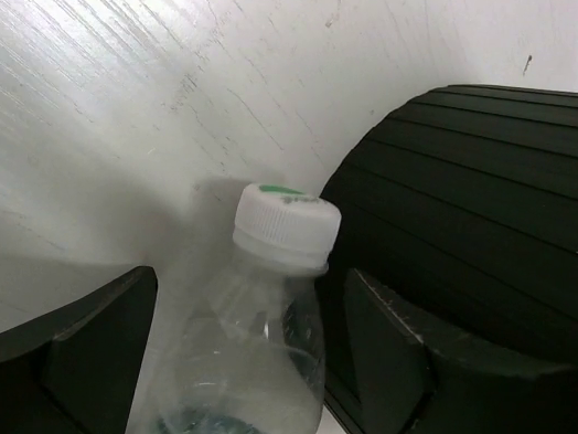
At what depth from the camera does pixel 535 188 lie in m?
0.128

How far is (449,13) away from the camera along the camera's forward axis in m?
0.184

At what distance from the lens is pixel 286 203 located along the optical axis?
0.422ft

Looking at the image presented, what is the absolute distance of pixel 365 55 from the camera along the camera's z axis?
0.167 metres

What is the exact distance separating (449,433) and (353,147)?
13.2 centimetres

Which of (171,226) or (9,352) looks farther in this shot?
(171,226)

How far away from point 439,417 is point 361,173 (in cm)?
11.5

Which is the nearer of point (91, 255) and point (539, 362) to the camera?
point (539, 362)

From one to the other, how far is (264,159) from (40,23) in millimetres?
80

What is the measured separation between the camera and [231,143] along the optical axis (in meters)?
0.147

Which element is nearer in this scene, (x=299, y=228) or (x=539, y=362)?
(x=539, y=362)

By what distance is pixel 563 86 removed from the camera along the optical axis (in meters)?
0.263

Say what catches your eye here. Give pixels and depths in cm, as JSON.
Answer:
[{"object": "bottle", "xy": [233, 401], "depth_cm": 12.9}, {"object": "bin", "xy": [492, 191], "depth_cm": 13.5}]

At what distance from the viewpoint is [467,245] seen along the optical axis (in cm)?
13.1

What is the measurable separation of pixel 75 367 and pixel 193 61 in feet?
0.294

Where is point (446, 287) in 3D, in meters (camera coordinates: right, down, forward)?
(0.047, 0.021, 0.131)

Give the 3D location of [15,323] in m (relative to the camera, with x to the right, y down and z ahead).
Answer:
(-0.084, 0.033, 0.126)

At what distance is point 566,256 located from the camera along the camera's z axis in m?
0.112
